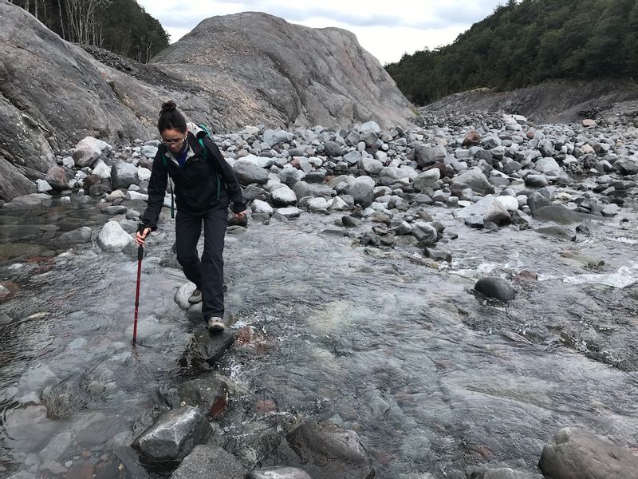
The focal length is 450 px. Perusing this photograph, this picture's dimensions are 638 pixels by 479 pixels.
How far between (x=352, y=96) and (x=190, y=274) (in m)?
31.9

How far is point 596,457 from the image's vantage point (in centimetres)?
309

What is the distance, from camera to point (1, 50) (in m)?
13.1

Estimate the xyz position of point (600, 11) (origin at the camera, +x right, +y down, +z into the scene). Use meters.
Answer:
(44.04, -35.67, 70.38)

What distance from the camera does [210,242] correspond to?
16.4ft

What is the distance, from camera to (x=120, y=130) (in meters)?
16.1

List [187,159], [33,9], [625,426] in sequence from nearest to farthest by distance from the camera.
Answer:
1. [625,426]
2. [187,159]
3. [33,9]

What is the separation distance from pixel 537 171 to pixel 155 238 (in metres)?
14.1

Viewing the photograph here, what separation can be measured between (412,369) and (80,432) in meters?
3.09

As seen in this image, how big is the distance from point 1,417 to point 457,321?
16.0 ft

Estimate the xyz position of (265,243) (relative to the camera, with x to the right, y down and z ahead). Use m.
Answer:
(-1.06, 0.07, 8.84)

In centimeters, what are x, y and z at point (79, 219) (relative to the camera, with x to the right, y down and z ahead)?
(-514, -44, 963)

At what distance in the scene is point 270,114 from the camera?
25781mm

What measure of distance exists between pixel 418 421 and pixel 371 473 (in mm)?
770

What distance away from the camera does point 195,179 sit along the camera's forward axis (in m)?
4.81

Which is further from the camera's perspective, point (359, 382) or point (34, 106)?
point (34, 106)

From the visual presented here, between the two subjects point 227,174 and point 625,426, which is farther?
point 227,174

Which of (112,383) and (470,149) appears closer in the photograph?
(112,383)

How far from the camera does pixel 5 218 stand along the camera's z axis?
30.4 ft

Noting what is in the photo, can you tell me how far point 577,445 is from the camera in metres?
3.18

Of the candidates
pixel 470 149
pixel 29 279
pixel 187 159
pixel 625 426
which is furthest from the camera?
pixel 470 149

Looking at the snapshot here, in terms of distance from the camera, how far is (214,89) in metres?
24.0

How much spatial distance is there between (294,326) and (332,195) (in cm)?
727
